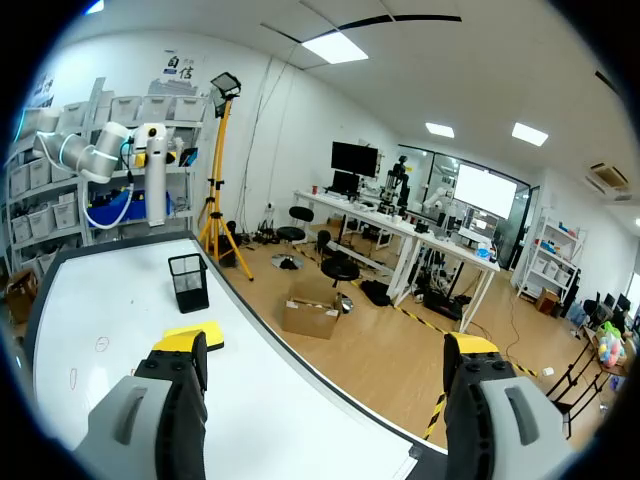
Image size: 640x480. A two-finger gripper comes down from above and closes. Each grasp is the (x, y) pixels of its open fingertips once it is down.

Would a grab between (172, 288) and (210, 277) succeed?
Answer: Yes

